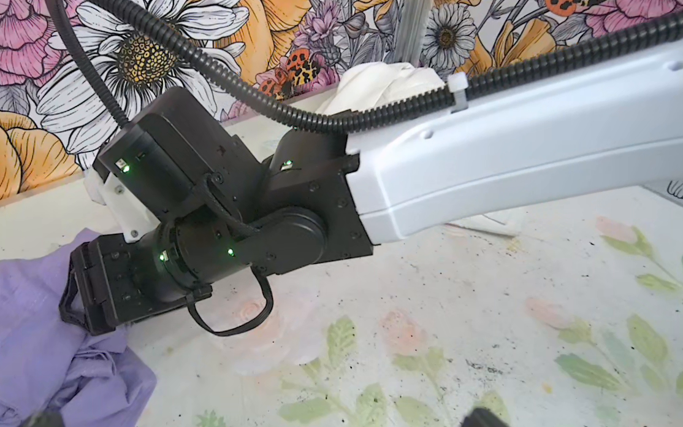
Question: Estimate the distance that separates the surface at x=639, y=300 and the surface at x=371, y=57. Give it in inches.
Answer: 24.1in.

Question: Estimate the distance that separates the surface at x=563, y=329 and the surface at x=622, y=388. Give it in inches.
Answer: 2.4in.

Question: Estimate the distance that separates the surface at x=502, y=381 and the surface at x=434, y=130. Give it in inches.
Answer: 11.4in.

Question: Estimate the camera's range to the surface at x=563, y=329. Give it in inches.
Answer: 18.6in.

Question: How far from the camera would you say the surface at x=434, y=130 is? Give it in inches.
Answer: 8.4in.

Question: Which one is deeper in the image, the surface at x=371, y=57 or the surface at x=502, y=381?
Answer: The surface at x=371, y=57.

